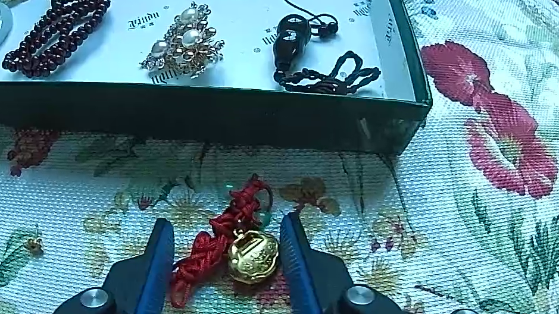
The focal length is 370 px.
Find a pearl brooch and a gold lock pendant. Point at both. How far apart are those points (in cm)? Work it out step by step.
Pearl brooch: pixel (185, 42), depth ≈ 15.7 cm
Gold lock pendant: pixel (252, 256), depth ≈ 11.7 cm
Difference across the image ≈ 8.6 cm
Depth difference = 15.7 − 11.7 = 4.0 cm
Distance = √(difference across the image² + depth difference²) = √(8.6² + 4.0²) = 9.5 cm
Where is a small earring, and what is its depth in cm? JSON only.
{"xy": [36, 245], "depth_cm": 12.5}
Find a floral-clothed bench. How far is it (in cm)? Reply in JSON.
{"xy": [492, 275], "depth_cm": 10.9}
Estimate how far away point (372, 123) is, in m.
0.124
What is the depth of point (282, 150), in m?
0.148
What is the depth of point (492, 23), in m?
0.189
